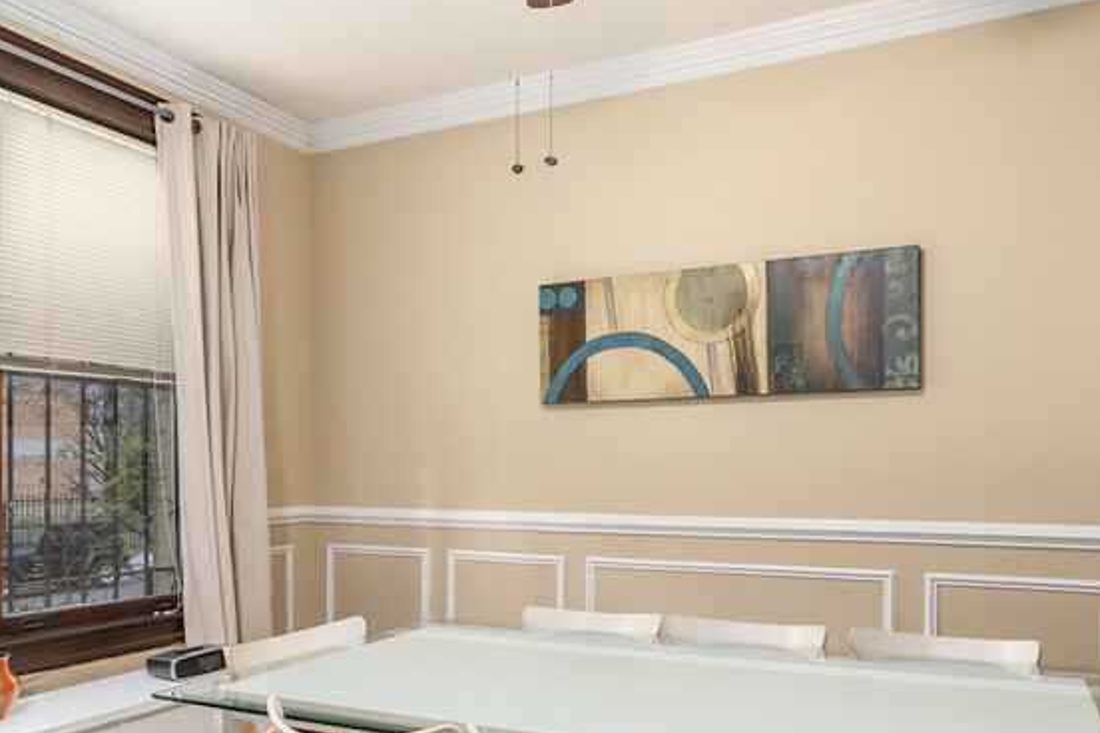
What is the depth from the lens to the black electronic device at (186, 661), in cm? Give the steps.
Opposite edges: (145, 669), (225, 657)
True span across the line of sight ≈ 29.8 cm
Apparent span = √((225 − 145)² + (669 − 657)²) = 81 px
Focal length ≈ 860 px
Depth = focal length × true span / apparent span = 860 × 29.8 / 81 = 316.4 cm
